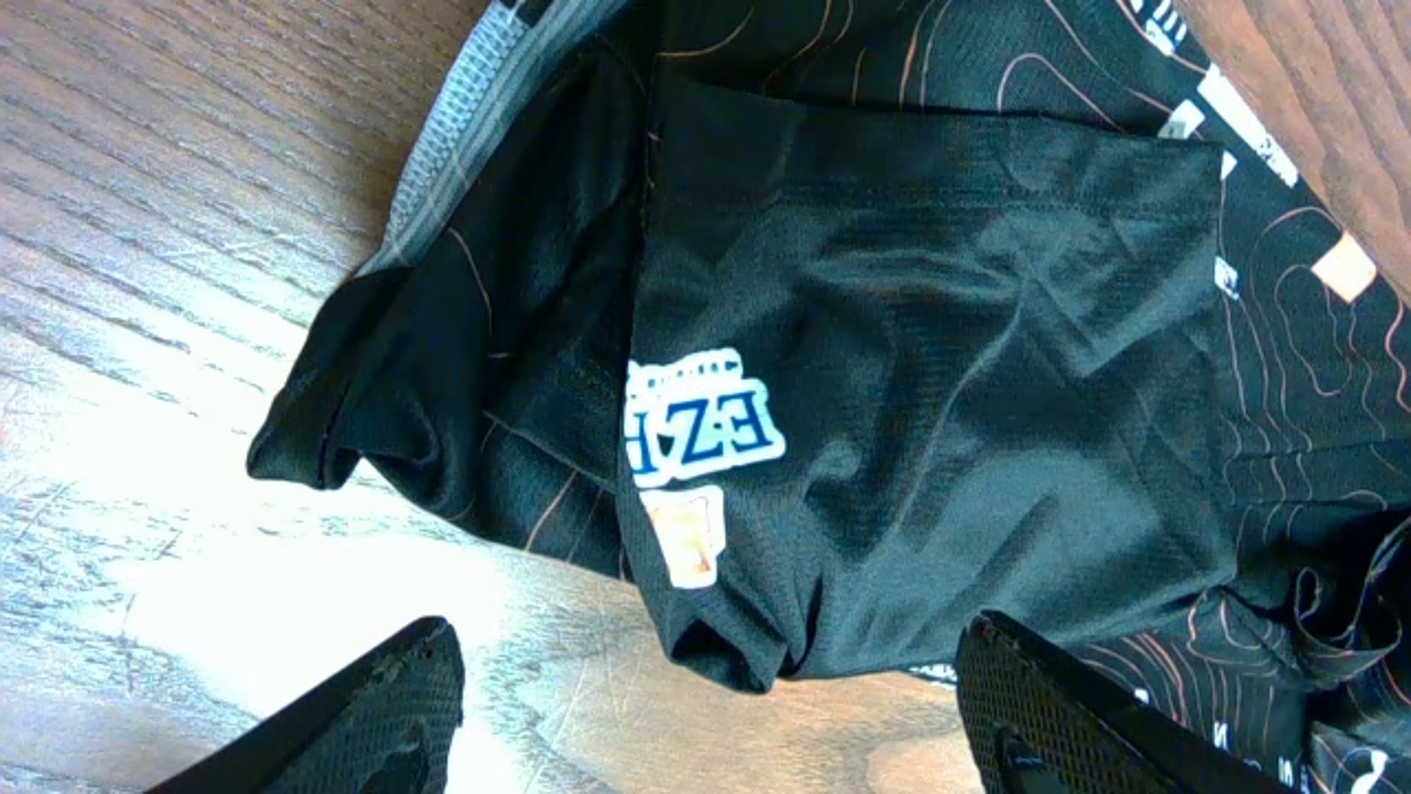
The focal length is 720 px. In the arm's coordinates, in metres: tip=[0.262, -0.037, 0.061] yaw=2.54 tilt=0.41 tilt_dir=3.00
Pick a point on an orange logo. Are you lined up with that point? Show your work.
Orange logo: at (688, 537)
Where the gripper would land: (624, 524)
Offset right in the picture: about 0.011 m
Offset up in the picture: about -0.002 m
Picture right, in the arm's axes = (cos(yaw), sin(yaw)) = (cos(2.54), sin(2.54)) = (-0.824, 0.566)
Picture up, in the arm's axes = (-sin(yaw), cos(yaw)) = (-0.566, -0.824)
Move = offset right * picture right + offset up * picture up = 0.011 * (-0.824, 0.566) + (-0.002) * (-0.566, -0.824) = (-0.008, 0.008) m
Target = tip + move = (0.262, -0.037) + (-0.008, 0.008) = (0.254, -0.029) m
Length of the move = sqrt((-0.008)^2 + 0.008^2) = 0.011 m
Lined up (within 0.02 m)? 0.011 < 0.02, so yes
